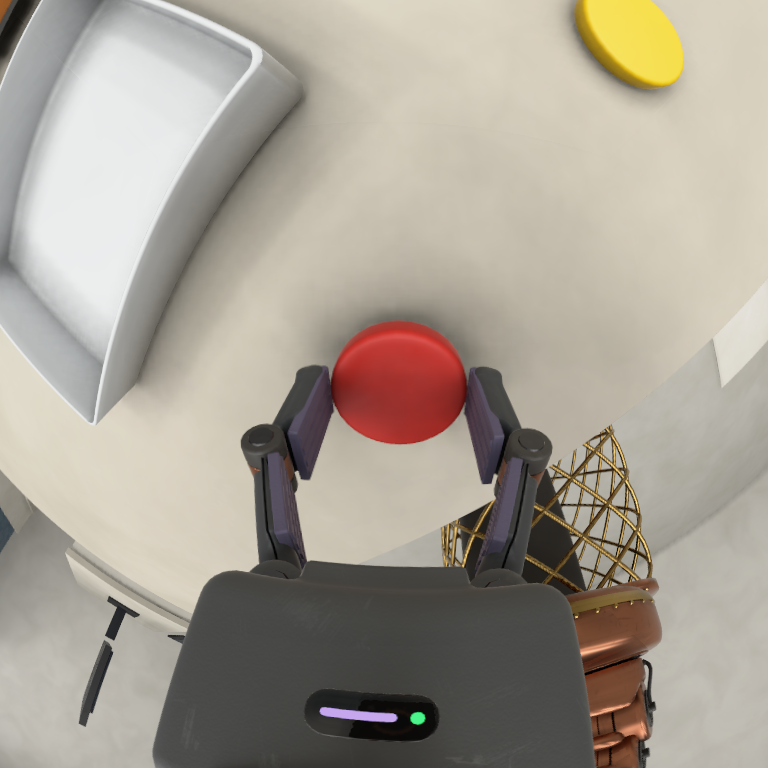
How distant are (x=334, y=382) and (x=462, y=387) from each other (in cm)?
5.4

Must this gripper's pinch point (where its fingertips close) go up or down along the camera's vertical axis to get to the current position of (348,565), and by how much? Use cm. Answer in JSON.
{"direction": "down", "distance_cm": 2.7}

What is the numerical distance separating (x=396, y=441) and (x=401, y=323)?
2.24 inches

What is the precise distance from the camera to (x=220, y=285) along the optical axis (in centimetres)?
15.5

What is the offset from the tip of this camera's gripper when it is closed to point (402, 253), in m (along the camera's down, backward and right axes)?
(-0.068, -0.007, 0.003)

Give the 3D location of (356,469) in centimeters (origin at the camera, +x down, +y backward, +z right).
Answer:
(5.8, -22.1, -1.9)

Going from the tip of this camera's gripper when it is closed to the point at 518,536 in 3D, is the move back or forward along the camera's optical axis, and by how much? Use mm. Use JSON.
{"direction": "back", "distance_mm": 61}

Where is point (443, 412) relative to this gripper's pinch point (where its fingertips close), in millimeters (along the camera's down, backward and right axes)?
(4, -10, 21)

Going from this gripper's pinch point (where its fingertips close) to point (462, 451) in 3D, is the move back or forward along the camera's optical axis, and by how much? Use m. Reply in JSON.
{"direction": "forward", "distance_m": 0.070}

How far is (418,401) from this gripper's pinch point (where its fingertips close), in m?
0.012

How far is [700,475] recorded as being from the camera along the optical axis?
1340mm

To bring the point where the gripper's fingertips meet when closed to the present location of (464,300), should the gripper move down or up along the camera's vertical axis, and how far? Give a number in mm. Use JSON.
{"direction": "up", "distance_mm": 48}

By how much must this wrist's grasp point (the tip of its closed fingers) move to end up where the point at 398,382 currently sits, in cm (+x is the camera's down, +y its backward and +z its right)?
(-0.9, -0.3, 0.0)

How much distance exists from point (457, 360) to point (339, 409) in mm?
56

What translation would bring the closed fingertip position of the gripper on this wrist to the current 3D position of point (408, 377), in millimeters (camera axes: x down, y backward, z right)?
(-11, -1, 4)

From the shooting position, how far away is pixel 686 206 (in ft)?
0.353

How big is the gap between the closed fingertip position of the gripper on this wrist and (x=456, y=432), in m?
0.075

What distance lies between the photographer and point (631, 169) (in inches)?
4.16

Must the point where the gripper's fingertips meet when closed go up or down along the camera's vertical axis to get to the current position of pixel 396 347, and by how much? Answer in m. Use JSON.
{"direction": "up", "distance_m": 0.023}

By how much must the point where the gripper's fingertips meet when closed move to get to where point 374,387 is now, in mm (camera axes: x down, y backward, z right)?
(-7, -5, -10)
